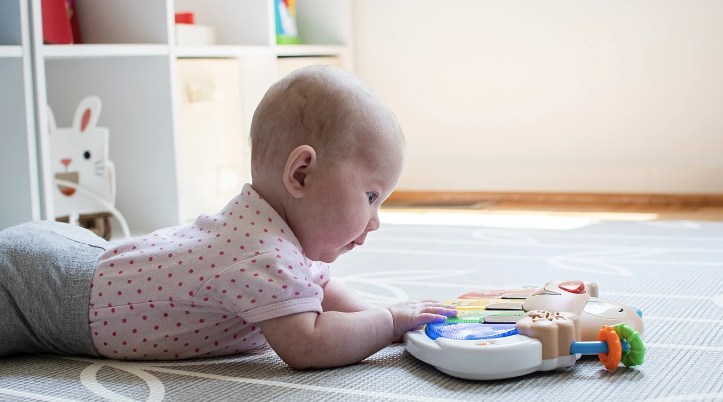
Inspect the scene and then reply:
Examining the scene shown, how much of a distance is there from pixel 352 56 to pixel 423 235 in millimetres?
802

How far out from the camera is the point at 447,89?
2109 mm

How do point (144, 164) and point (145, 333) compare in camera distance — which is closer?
point (145, 333)

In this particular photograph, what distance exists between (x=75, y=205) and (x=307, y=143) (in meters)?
0.92

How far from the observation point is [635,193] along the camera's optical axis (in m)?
1.93

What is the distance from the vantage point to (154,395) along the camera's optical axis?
693mm

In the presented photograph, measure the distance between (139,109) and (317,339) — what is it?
3.28ft

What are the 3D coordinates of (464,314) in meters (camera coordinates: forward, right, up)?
(0.81, 0.11, -0.12)

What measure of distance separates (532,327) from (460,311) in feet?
0.44

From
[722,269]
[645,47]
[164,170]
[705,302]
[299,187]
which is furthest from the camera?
[645,47]

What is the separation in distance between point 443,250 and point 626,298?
42cm

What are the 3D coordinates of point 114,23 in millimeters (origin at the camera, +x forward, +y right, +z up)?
(1595, -501, 360)

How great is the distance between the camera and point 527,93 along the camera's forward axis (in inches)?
79.3

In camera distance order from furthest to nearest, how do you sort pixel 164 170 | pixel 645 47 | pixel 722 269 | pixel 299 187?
pixel 645 47 → pixel 164 170 → pixel 722 269 → pixel 299 187

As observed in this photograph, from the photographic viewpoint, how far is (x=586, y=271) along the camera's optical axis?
3.87 feet

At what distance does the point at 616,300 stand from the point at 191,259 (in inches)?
21.8

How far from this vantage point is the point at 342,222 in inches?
30.7

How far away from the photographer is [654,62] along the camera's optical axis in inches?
73.7

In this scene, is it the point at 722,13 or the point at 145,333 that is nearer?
the point at 145,333

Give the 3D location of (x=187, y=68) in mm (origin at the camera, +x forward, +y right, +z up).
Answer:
(1714, -380, 288)

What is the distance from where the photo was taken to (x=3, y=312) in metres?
0.79

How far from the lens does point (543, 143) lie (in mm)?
2023

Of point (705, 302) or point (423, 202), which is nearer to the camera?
point (705, 302)
